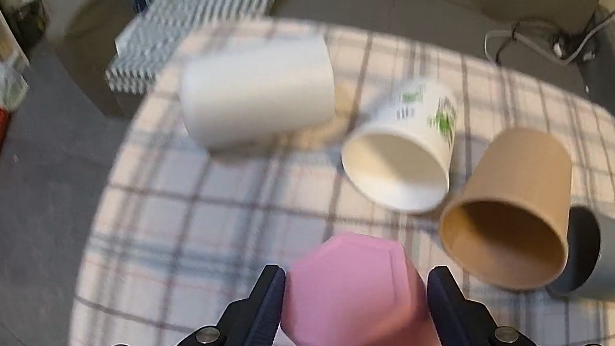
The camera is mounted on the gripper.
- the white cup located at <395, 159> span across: 6 centimetres
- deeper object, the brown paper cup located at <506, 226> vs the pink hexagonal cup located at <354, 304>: the brown paper cup
